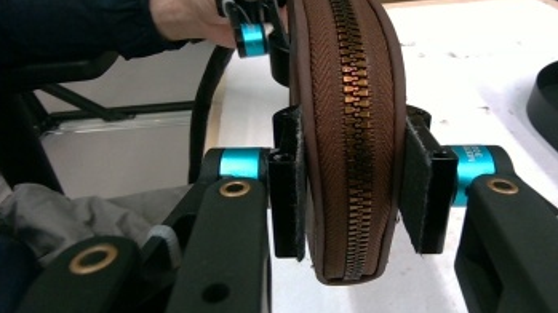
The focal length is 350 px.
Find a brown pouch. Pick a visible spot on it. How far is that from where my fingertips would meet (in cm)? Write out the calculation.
Where the fingertips would meet: at (348, 173), depth ≈ 11.2 cm
Brown pouch: at (347, 82), depth ≈ 9.3 cm
Ahead = object depth - fingertip depth = 9.3 - 11.2 = -1.9 cm
Right of the fingertips ≈ -0.2 cm
Down from the fingertips ≈ -2.5 cm
Distance = sqrt(ahead^2 + right^2 + down^2) = sqrt((-1.9)^2 + (-0.2)^2 + (-2.5)^2) = 3.1 cm
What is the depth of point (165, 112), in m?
1.76
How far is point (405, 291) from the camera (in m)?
0.20
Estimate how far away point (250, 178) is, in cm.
8.5
